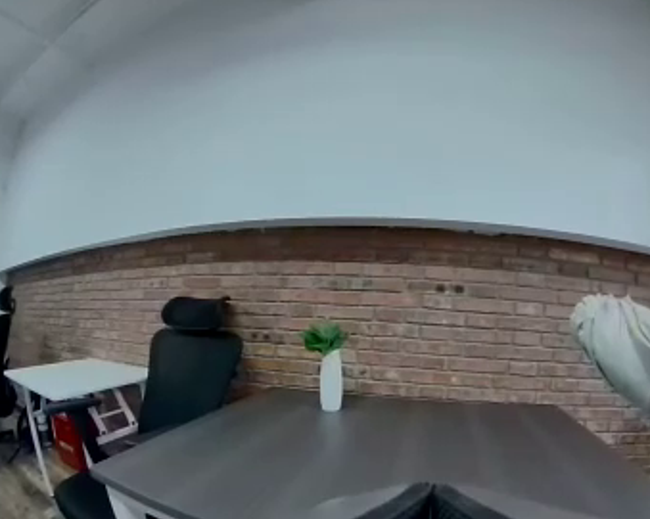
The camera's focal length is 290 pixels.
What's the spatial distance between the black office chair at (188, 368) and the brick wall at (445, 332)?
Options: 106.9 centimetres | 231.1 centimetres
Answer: 106.9 centimetres
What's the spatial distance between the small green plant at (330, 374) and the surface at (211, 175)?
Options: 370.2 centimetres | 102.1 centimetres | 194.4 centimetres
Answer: 102.1 centimetres
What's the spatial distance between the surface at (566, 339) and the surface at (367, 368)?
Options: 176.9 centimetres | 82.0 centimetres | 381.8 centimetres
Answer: 82.0 centimetres
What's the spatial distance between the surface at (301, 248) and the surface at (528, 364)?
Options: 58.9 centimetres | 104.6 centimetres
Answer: 104.6 centimetres
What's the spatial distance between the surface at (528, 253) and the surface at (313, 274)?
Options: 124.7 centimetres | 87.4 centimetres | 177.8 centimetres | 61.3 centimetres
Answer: 87.4 centimetres
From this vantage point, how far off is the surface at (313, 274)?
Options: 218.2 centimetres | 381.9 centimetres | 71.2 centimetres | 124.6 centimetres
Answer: 124.6 centimetres
